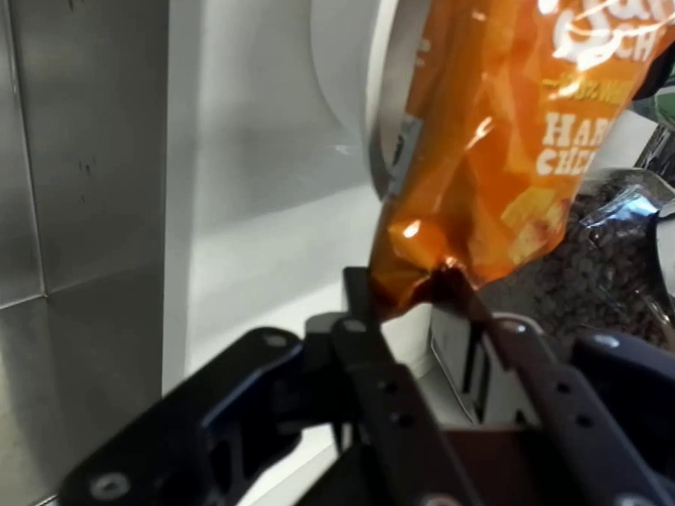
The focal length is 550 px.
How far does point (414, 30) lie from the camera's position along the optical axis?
5.31 inches

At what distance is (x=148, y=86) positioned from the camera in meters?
0.189

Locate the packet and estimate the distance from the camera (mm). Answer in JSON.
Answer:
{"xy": [492, 134], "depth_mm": 137}

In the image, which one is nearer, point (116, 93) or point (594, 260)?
point (116, 93)

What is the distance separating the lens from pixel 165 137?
0.188m

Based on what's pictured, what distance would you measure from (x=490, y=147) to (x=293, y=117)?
0.301 ft

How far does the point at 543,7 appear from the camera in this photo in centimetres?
13.3

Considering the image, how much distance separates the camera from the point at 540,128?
0.146 m

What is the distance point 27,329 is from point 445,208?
301mm

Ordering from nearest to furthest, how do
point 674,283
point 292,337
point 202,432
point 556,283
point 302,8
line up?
point 202,432, point 292,337, point 302,8, point 674,283, point 556,283

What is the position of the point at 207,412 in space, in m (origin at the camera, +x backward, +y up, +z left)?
(-0.096, -0.028, 0.023)

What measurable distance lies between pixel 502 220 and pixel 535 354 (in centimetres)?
4.6

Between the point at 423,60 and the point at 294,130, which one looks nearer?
the point at 423,60

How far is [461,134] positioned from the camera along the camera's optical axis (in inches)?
5.23

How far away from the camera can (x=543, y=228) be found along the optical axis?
0.169 metres

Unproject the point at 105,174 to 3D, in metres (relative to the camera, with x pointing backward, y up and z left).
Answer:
(-0.241, 0.036, 0.105)

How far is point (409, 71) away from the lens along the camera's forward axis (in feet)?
0.454

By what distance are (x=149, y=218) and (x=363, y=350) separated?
0.434ft
